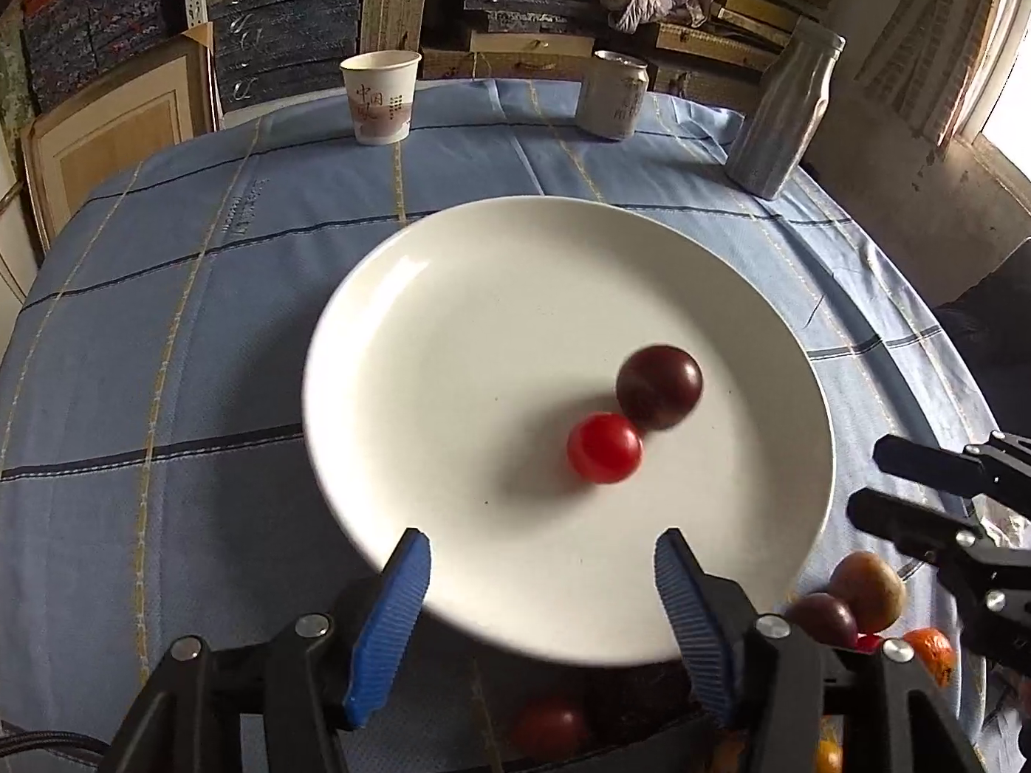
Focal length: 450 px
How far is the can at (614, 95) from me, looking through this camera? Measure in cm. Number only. 35.1
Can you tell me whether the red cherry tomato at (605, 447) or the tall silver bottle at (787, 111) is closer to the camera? red cherry tomato
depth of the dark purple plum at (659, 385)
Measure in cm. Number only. 19.1
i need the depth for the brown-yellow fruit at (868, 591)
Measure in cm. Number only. 16.0
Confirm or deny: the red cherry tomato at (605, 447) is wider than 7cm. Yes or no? No
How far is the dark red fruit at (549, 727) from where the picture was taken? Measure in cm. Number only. 13.3
